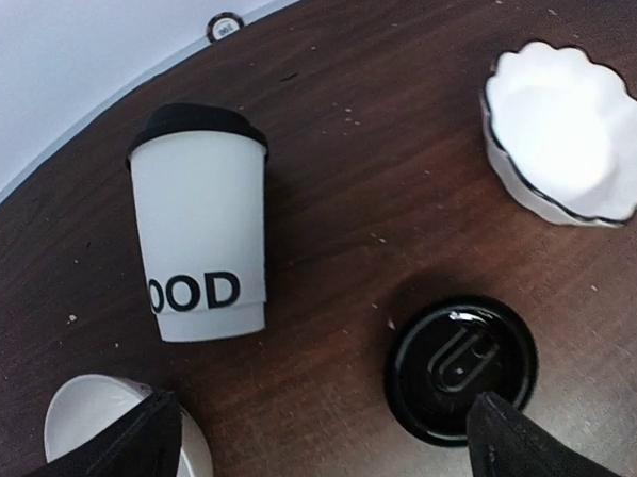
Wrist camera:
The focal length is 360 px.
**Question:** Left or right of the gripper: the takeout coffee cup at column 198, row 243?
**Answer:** left

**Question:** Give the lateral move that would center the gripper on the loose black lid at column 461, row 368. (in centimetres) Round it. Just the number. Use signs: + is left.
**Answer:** -8

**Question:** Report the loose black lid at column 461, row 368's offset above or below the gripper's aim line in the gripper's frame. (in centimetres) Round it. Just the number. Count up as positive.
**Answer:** -7

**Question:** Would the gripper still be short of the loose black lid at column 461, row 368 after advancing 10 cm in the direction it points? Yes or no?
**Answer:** no

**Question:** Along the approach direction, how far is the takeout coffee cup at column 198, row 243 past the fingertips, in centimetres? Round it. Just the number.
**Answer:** 9

